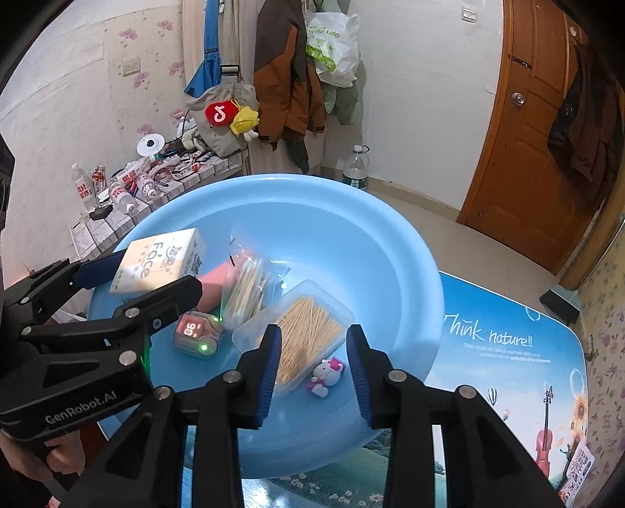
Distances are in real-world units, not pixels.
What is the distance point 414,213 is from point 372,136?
1.830ft

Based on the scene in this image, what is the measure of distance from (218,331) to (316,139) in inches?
57.59

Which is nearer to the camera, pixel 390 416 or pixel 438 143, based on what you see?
pixel 390 416

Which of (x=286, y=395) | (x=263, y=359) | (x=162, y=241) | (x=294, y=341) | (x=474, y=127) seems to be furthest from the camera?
(x=474, y=127)

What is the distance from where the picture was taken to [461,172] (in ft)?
3.769

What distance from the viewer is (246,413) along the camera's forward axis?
62 mm

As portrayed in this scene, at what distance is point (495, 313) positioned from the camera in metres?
0.236

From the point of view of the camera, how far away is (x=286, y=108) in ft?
2.644

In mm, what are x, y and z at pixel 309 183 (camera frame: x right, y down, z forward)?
(-4, -88, 237)

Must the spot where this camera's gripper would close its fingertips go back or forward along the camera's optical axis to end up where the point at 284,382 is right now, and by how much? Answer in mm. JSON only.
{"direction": "forward", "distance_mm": 42}

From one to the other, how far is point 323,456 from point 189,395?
0.057 metres

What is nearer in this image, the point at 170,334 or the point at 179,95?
the point at 170,334

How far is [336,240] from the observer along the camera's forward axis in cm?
23.6

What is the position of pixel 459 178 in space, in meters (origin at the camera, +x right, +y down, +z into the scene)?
(0.889, -0.541, 1.181)

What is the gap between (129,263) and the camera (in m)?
0.128

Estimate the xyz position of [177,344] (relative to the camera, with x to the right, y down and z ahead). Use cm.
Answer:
(-11.8, 6.6, 17.7)

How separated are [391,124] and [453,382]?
1442 millimetres

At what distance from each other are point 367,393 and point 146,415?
0.075 m

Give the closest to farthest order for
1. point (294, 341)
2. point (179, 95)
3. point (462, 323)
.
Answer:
point (294, 341) < point (462, 323) < point (179, 95)

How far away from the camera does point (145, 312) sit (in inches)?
3.36

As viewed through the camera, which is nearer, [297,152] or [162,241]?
[162,241]

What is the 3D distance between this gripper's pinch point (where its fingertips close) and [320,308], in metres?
0.095

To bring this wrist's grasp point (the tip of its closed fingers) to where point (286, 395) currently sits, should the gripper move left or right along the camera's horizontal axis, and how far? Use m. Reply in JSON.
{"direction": "left", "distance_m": 0.023}

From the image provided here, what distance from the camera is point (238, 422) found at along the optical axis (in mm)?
62

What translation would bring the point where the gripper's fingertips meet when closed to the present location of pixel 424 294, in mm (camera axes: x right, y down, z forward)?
(67, -20, 7)

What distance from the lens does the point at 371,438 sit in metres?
0.079

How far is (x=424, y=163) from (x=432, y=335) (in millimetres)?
1463
